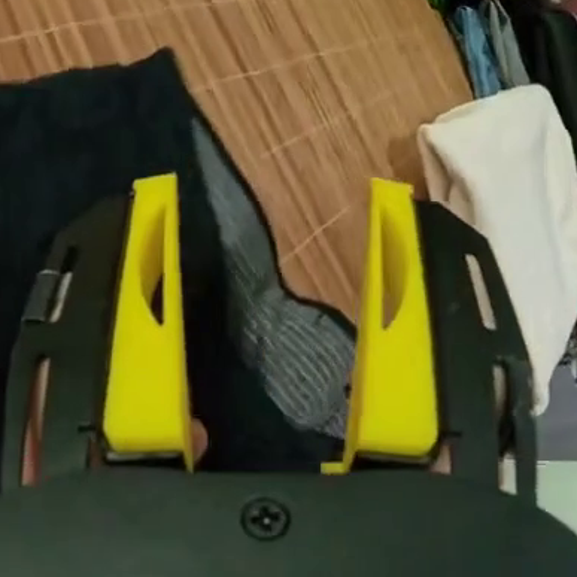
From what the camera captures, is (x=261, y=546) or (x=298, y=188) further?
(x=298, y=188)

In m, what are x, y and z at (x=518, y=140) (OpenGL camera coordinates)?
(0.261, 0.152, -0.410)

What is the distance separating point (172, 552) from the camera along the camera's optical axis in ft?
0.166

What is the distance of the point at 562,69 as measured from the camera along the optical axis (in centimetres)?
56.9

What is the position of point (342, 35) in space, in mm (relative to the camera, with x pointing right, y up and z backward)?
(59, 254, -372)

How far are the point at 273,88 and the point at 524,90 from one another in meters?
0.391

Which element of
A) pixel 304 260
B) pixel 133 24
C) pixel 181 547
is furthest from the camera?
pixel 304 260

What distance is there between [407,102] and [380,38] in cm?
8.5

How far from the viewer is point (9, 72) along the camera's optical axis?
0.168m

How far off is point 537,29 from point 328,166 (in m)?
0.549

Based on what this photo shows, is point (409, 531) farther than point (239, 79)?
No

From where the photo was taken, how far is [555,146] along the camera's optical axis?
1.647 feet

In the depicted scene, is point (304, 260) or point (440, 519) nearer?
point (440, 519)

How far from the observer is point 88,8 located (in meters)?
0.196

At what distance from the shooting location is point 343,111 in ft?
1.167

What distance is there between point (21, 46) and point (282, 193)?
197mm

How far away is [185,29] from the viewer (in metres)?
0.245

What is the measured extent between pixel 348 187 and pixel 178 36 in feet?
0.607

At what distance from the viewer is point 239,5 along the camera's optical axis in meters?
0.280

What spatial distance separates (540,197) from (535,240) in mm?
63

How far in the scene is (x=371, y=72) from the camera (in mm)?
400

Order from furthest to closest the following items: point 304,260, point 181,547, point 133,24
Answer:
1. point 304,260
2. point 133,24
3. point 181,547

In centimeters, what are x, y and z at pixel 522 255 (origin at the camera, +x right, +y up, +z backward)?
(24.4, 2.4, -40.2)
